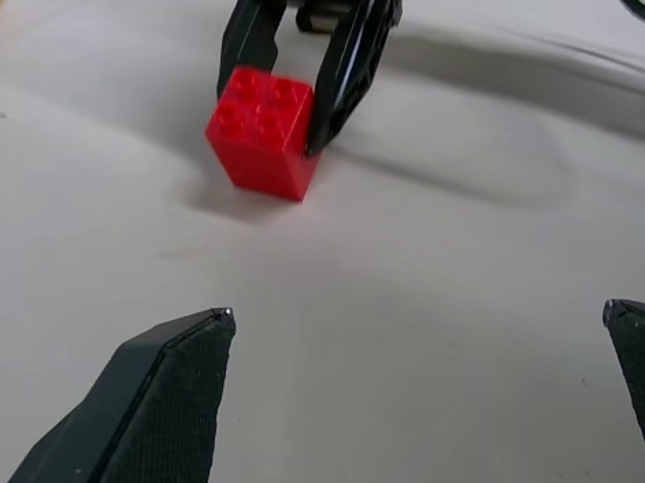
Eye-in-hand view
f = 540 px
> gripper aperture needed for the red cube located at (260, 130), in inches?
Approximately 1.4 inches
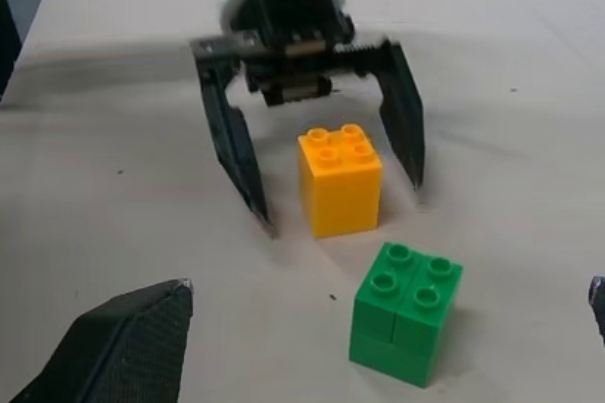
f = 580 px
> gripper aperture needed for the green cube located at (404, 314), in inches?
Approximately 1.2 inches
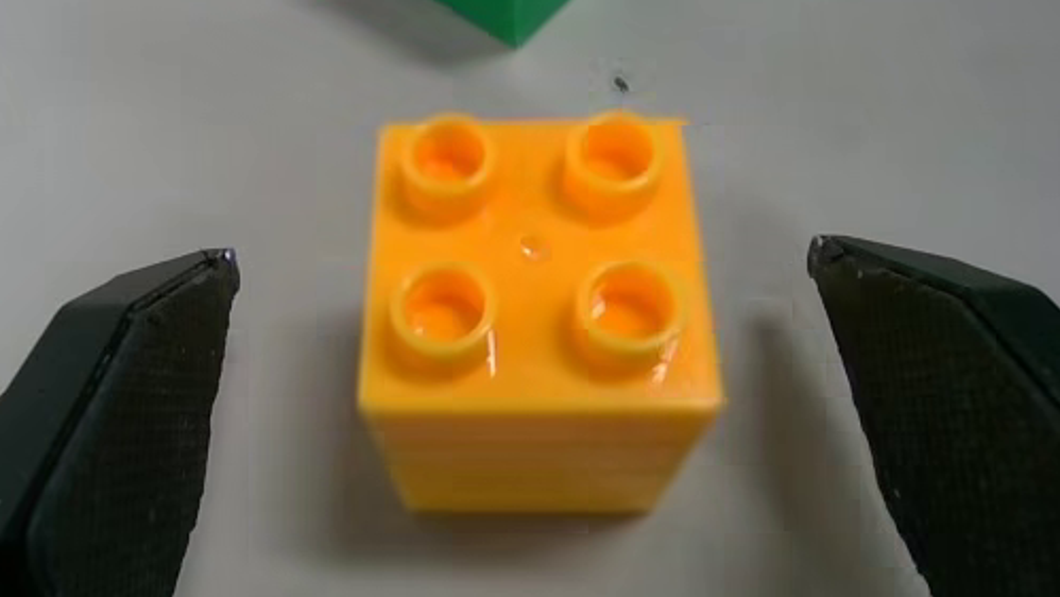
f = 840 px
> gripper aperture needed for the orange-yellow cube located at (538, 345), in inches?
Approximately 1.3 inches
